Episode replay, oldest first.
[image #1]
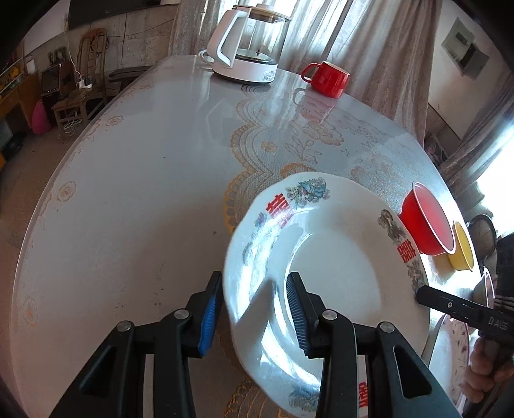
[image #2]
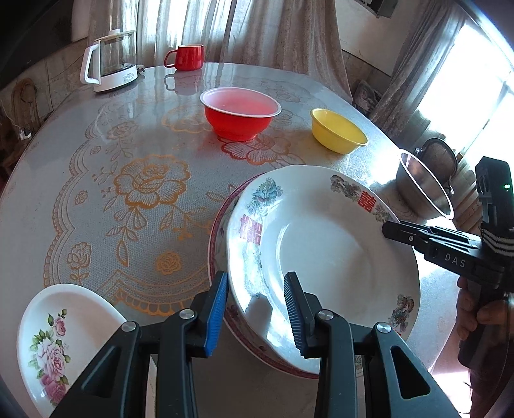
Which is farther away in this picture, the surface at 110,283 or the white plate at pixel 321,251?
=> the white plate at pixel 321,251
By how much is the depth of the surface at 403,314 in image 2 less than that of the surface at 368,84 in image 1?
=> 97.4 cm
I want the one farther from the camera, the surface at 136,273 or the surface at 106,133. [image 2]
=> the surface at 106,133
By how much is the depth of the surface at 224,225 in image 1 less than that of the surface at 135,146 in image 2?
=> 6.4 cm
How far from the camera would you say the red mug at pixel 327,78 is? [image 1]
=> 36.4 cm
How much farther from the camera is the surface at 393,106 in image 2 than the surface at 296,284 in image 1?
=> 146.0 cm
